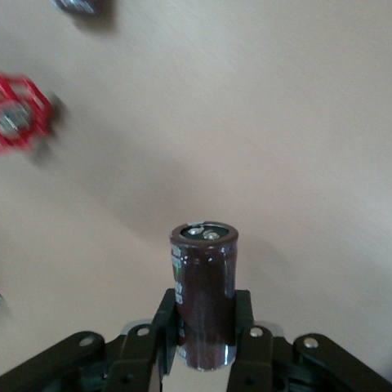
<question>What's the real length of the dark brown electrolytic capacitor at pixel (203, 294), longest dimension? Round it.</question>
<answer>about 7 centimetres</answer>
<question>Does the dark brown electrolytic capacitor at pixel (203, 294) have a width larger than 1.1 centimetres?</question>
<answer>yes</answer>
<question>How far away does the dark brown electrolytic capacitor at pixel (203, 294) sit from the point where this was shot? Round it.</question>
<answer>about 13 centimetres</answer>
<question>Depth reading at the red valve wheel at pixel (3, 114)? Round it.</question>
<answer>about 19 centimetres</answer>
<question>Distance from the dark brown electrolytic capacitor at pixel (203, 294) to the red valve wheel at pixel (3, 114)? Round it.</question>
<answer>about 16 centimetres</answer>
